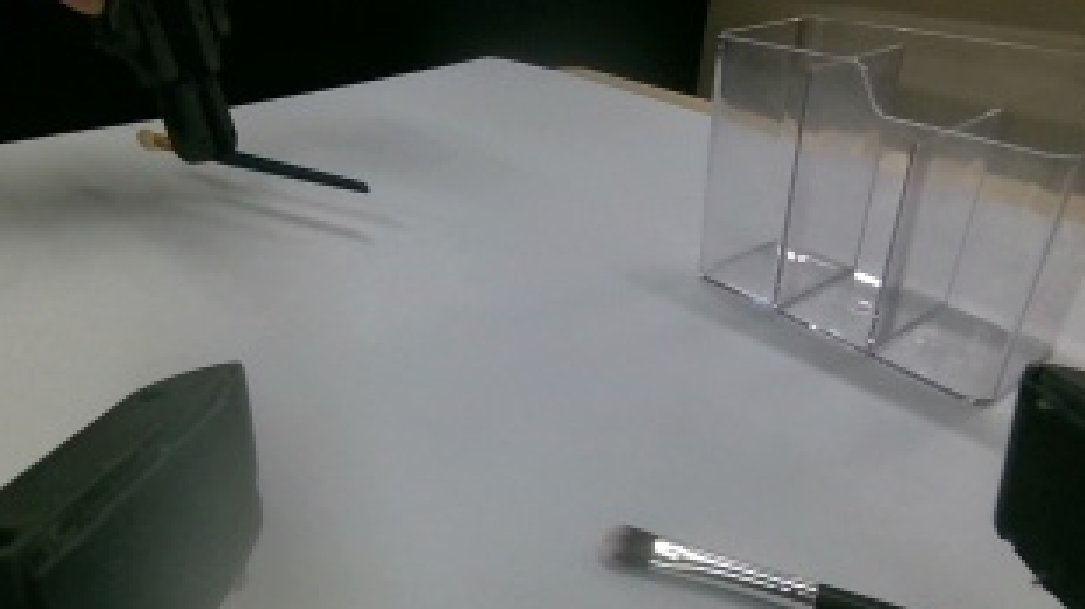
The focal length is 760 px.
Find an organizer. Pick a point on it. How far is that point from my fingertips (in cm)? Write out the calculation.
Where the fingertips would meet: pixel (615, 382), depth ≈ 11.2 cm
Organizer: pixel (915, 173), depth ≈ 23.3 cm
Forward = object depth - fingertip depth = 23.3 - 11.2 = 12.1 cm
Right of the fingertips ≈ 10.2 cm
Down from the fingertips ≈ -5.7 cm
Distance = sqrt(forward^2 + right^2 + down^2) = sqrt(12.1^2 + 10.2^2 + (-5.7)^2) = 16.8 cm
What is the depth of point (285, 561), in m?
0.196
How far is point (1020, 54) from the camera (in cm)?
25.0
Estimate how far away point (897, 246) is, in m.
0.247
